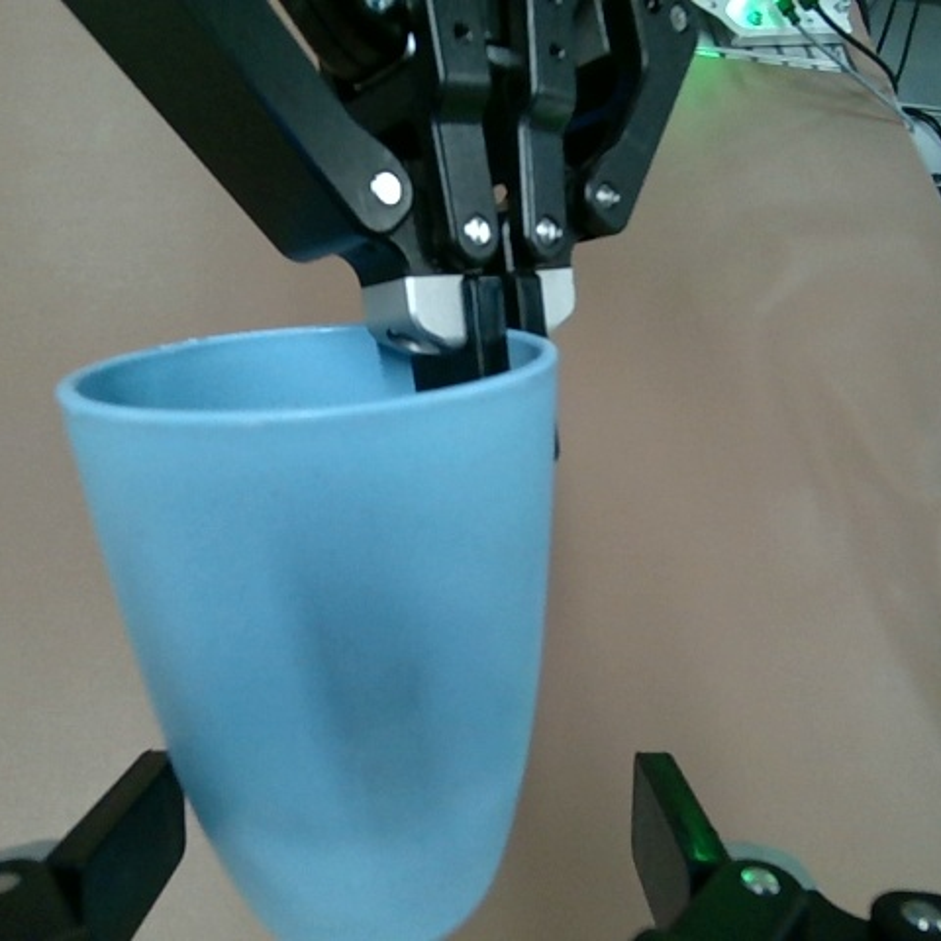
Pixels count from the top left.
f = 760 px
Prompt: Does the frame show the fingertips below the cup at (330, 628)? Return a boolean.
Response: True

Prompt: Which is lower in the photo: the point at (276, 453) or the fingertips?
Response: The fingertips

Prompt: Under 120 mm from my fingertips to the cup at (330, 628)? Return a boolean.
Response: True

